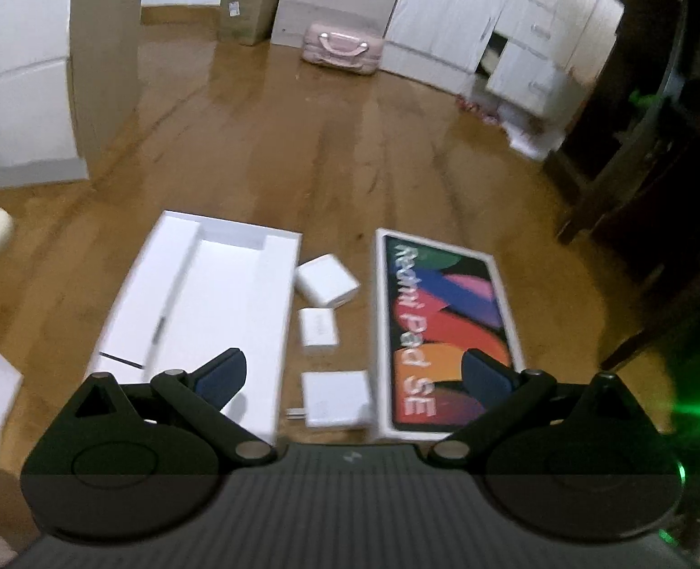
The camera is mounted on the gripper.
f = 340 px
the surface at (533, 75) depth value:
931 millimeters
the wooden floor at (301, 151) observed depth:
582 millimeters
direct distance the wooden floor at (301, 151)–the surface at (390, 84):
677 millimeters
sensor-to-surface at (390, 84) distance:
1031 millimeters
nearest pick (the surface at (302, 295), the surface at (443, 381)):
The surface at (443, 381)
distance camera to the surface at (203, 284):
350 millimeters
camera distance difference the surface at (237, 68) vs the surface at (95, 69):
521 millimeters
